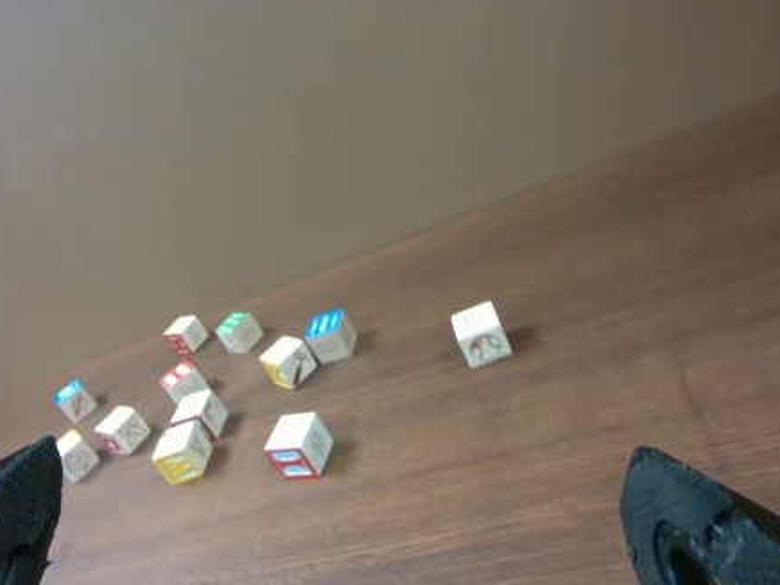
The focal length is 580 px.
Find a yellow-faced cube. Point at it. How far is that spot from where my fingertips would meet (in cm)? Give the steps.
Where the fingertips would meet: pixel (341, 474), depth ≈ 9.5 cm
Yellow-faced cube: pixel (182, 453), depth ≈ 42.3 cm
Ahead = object depth - fingertip depth = 42.3 - 9.5 = 32.8 cm
Right of the fingertips ≈ -11.7 cm
Down from the fingertips ≈ 10.6 cm
Total distance = √(ahead² + right² + down²) = √(32.8² + (-11.7)² + 10.6²) = 36.4 cm
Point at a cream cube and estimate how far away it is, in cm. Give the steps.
Location: (481, 334)
Edge pixels: (470, 310), (491, 361)
Apparent size = √((491 - 470)² + (361 - 310)²) = 55 px
Actual size ≈ 3.7 cm
Depth = focal length · actual size / apparent size = 580 · 3.7 / 55 = 39.0 cm
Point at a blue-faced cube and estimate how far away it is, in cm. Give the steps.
Location: (330, 334)
Edge pixels: (320, 314), (341, 357)
Apparent size = √((341 - 320)² + (357 - 314)²) = 48 px
Actual size ≈ 4.0 cm
Depth = focal length · actual size / apparent size = 580 · 4.0 / 48 = 48.3 cm
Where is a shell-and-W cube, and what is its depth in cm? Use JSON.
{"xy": [237, 332], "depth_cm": 56.9}
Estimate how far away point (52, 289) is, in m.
0.721
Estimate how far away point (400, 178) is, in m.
0.610
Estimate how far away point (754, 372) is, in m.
0.293
